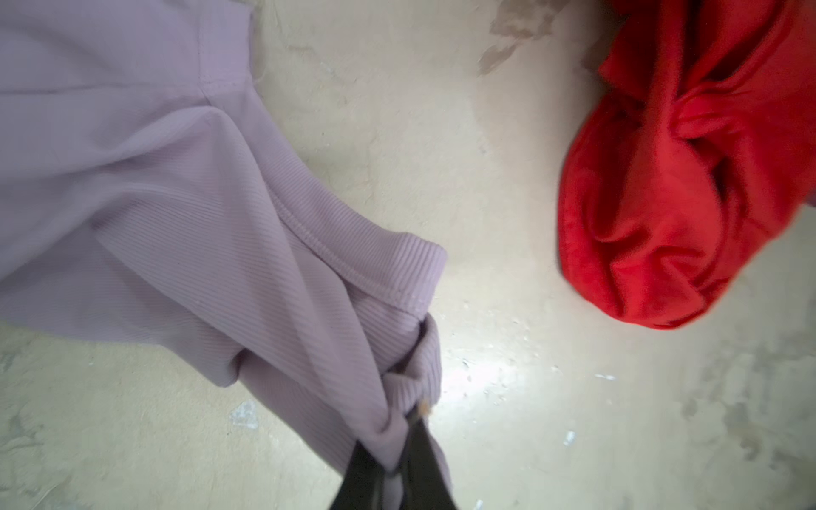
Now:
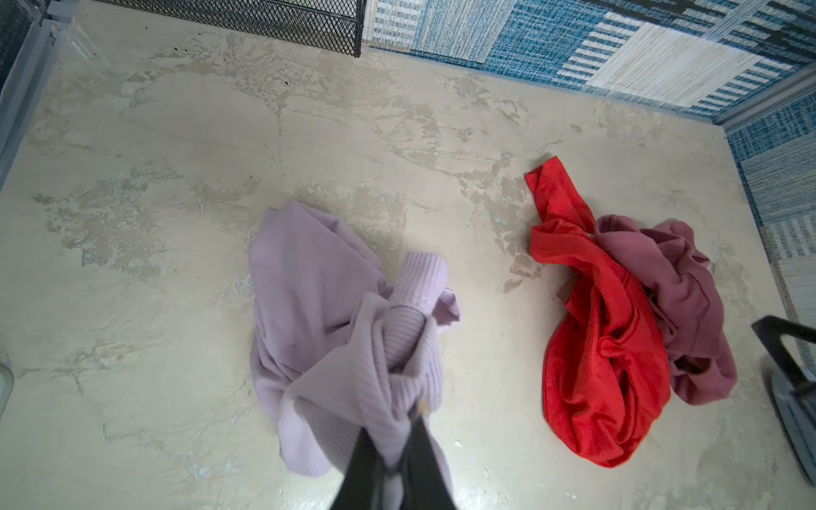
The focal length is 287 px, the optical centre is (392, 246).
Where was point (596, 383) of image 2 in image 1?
[669, 188]
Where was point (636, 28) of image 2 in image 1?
out of view
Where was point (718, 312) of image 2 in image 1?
out of view
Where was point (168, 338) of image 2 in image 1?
out of view
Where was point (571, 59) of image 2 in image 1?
out of view
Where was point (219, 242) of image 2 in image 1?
out of view
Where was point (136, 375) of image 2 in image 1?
out of view
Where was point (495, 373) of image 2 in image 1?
[473, 218]
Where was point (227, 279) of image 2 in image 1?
out of view
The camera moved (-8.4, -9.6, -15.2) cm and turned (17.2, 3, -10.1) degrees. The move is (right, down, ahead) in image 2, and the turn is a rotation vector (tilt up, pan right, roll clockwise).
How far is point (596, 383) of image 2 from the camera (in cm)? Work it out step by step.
Match in image 1: (669, 188)
Lens distortion: small, but non-square pixels can throw off triangulation
Depth ≈ 30.9 cm
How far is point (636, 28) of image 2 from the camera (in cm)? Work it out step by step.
Match in image 1: out of view, so can't triangulate
Depth ≈ 44.8 cm
